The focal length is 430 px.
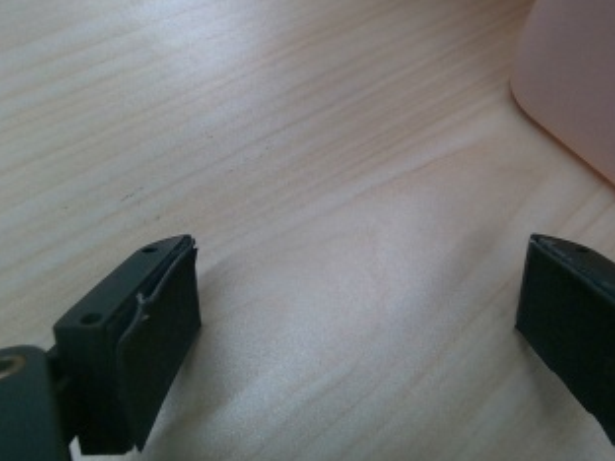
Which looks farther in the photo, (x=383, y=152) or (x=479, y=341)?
(x=383, y=152)

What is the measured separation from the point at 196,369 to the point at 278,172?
58 mm

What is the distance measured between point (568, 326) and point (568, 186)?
0.209 ft

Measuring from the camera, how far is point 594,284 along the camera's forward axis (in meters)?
0.069

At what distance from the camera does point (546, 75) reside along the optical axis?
0.120 meters

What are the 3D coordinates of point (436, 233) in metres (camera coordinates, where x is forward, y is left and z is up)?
(0.116, -0.035, -0.001)

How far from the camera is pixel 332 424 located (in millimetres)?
95

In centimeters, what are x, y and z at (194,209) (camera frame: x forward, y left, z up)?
(11.9, 3.1, 0.6)

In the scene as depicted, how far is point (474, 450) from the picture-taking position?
93 millimetres

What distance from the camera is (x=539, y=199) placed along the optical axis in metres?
0.121

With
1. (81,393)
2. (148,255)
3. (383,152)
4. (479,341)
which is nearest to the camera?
(81,393)

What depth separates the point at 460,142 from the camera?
5.13 inches

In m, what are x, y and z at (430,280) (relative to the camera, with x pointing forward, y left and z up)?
(0.110, -0.032, -0.013)

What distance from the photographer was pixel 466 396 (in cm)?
9.7

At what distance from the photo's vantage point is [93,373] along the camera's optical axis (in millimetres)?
61

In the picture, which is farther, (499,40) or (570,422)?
(499,40)

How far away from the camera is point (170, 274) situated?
0.078 metres

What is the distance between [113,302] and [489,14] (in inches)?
6.38

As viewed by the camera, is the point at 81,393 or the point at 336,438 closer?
the point at 81,393

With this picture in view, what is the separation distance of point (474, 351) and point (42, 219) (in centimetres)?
11.8

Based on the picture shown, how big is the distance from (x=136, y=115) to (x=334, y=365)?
3.79 inches

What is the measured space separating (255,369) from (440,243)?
58mm

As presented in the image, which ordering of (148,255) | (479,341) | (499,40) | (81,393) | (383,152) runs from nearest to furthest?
(81,393)
(148,255)
(479,341)
(383,152)
(499,40)
